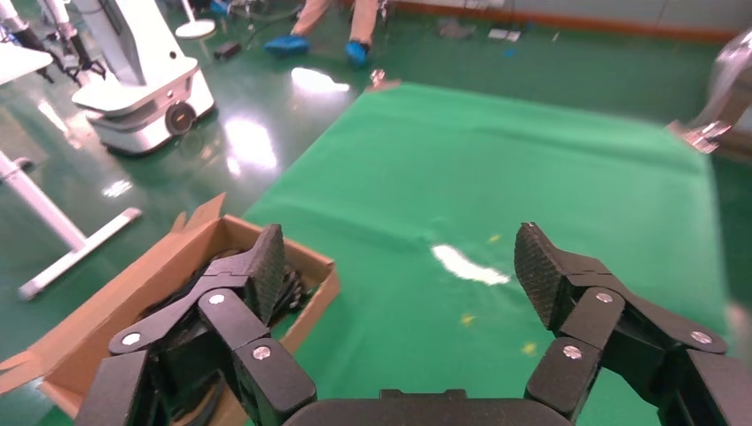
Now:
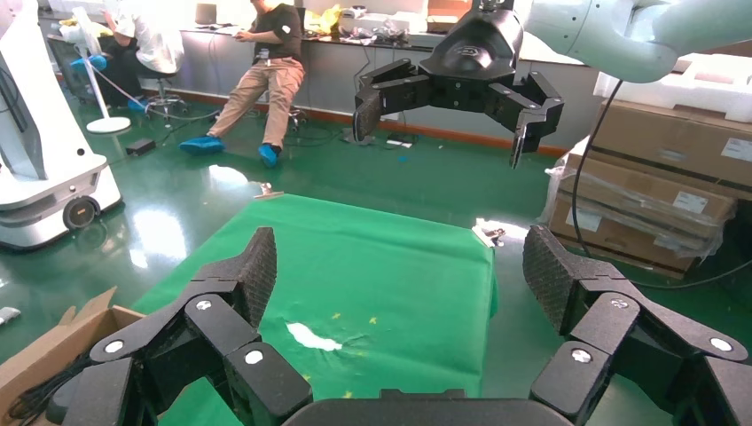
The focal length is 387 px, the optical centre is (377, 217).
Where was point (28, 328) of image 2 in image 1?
[152, 227]
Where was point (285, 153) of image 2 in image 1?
[373, 52]
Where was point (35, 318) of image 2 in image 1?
[156, 218]
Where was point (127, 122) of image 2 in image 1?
[211, 25]
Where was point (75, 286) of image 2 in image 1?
[184, 190]
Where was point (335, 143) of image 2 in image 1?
[428, 38]
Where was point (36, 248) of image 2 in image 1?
[147, 154]
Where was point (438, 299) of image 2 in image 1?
[634, 222]
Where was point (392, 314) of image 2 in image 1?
[570, 240]
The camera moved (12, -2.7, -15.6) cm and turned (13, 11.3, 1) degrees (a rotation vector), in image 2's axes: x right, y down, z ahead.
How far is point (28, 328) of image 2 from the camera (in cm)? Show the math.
Match in image 1: (152, 227)
Lens distortion: small
Corrected for the turn = (152, 227) rotated by (-13, -11.3, -1) degrees = (24, 332)
Parallax in x = 24 - 28 = -4 px, too small to triangulate
Depth ~ 152.2 cm
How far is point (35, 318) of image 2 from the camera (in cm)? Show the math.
Match in image 1: (156, 218)
Lens distortion: small
Corrected for the turn = (156, 218) rotated by (-13, -11.3, -1) degrees = (32, 320)
Parallax in x = 32 - 35 = -3 px, too small to triangulate
Depth ~ 156.6 cm
